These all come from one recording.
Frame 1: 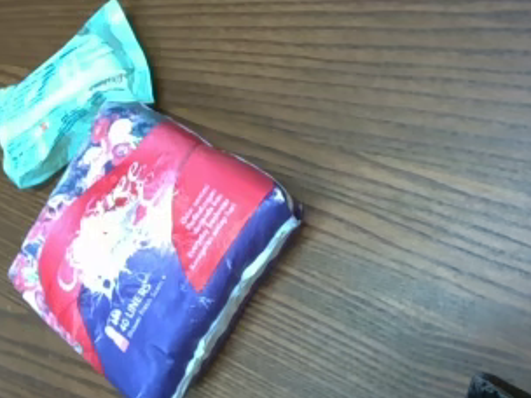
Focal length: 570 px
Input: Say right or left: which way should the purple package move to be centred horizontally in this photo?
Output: right
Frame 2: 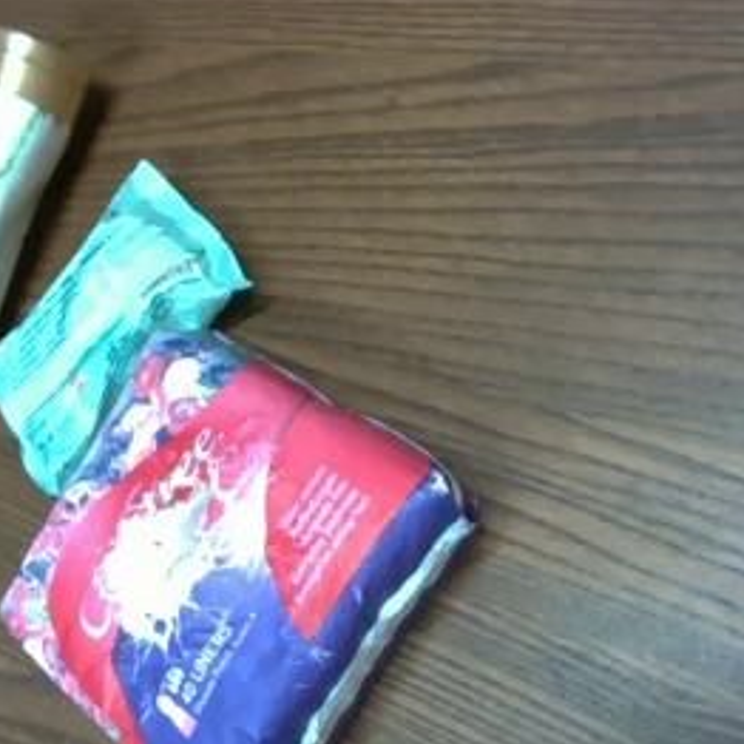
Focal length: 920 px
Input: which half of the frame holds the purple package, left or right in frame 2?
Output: left
